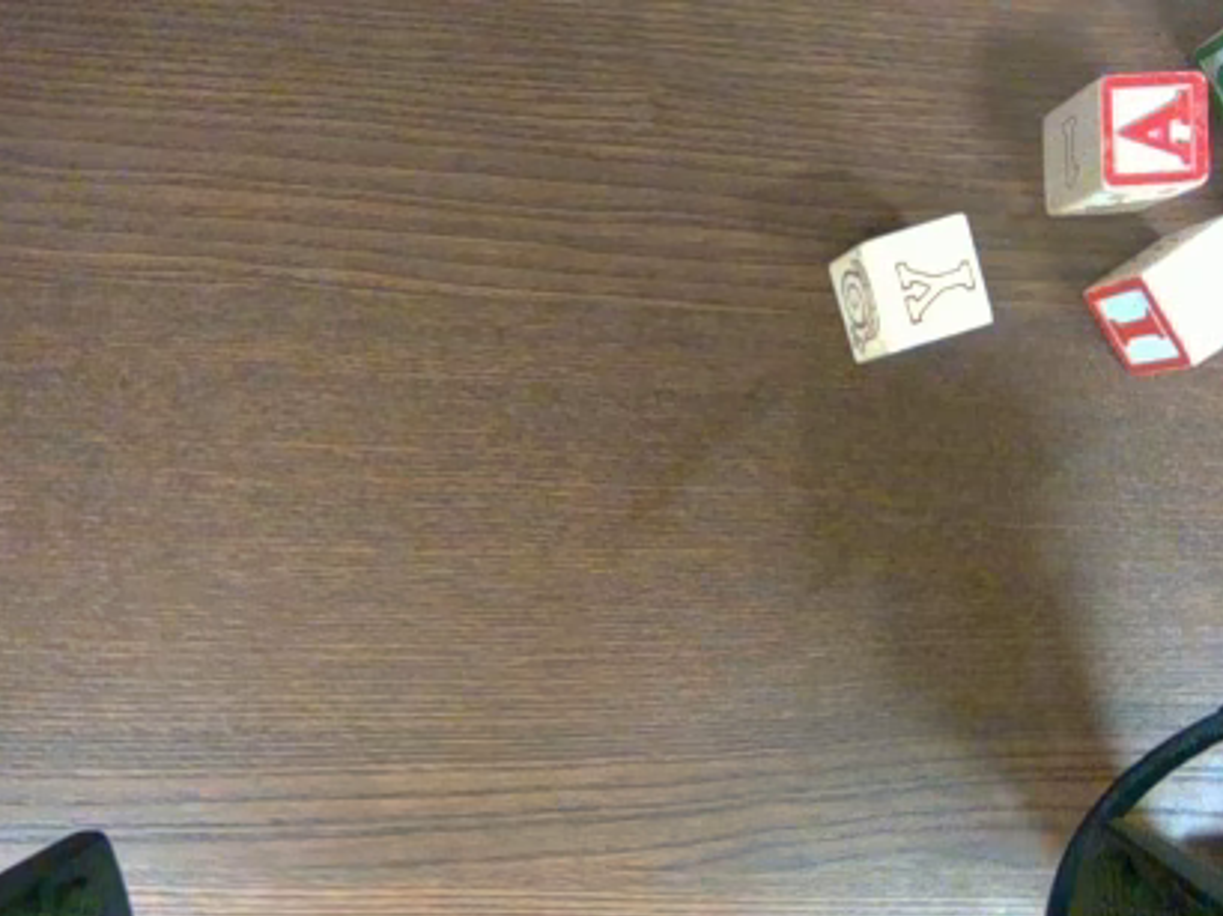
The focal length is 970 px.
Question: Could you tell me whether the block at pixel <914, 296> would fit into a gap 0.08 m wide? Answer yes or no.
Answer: yes

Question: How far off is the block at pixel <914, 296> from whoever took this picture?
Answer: 25.9 cm

